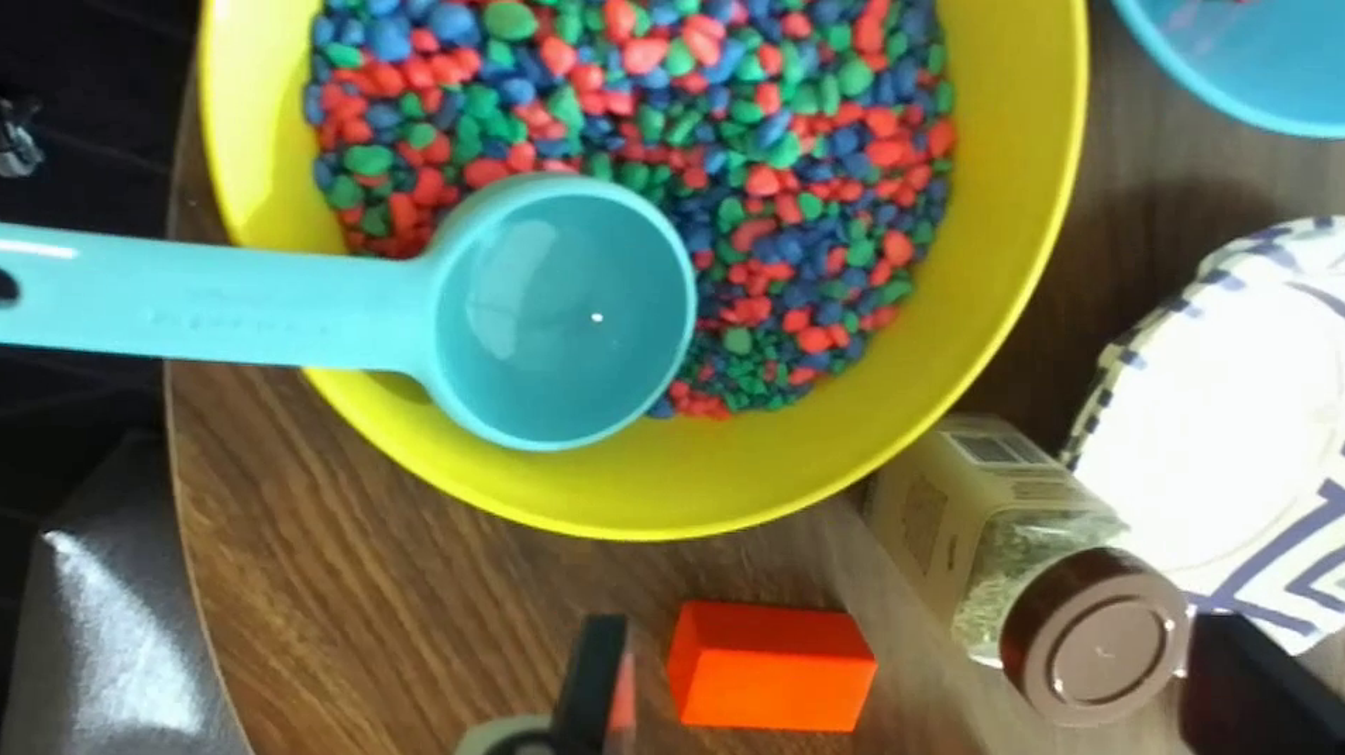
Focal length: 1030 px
What is the maximum extent of the red block seen at <767, 666>, in cm? Just the number.
=> 6.6
Estimate the camera's range to the red block seen at <767, 666>. Answer in cm. Just the number.
=> 31.9
What's the minimum gripper opening that fits around the red block seen at <767, 666>, in cm? Just the number.
=> 3.8
camera to the blue scoop seen at <536, 319> distance pls
Answer in cm. Just the number.
=> 24.1
